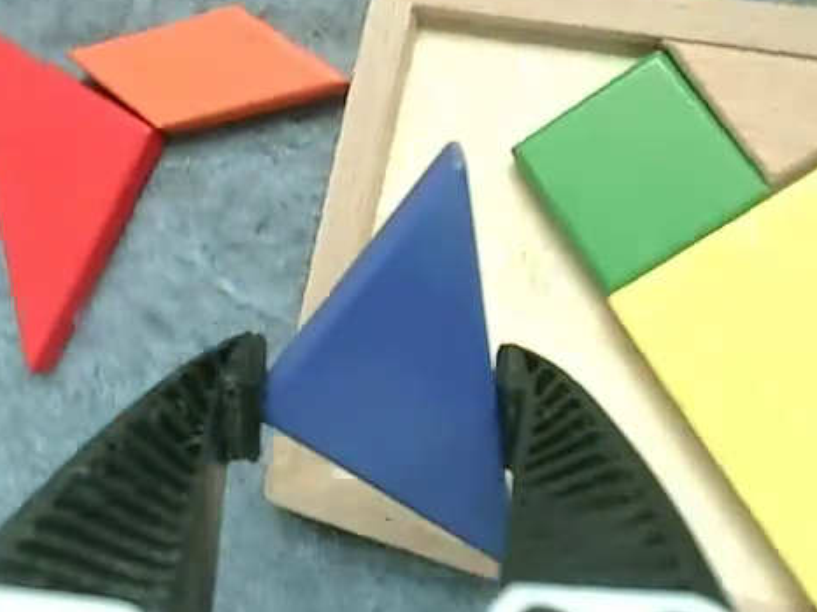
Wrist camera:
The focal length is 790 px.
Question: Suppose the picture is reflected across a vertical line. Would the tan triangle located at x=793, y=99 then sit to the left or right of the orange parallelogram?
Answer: Left

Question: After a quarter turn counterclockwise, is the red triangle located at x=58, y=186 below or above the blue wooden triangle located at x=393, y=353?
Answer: Below

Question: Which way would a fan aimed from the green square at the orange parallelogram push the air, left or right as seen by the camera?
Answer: Left

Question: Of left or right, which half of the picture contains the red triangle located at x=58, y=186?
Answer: Left

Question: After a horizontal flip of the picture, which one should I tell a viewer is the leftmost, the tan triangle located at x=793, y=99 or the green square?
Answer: The tan triangle

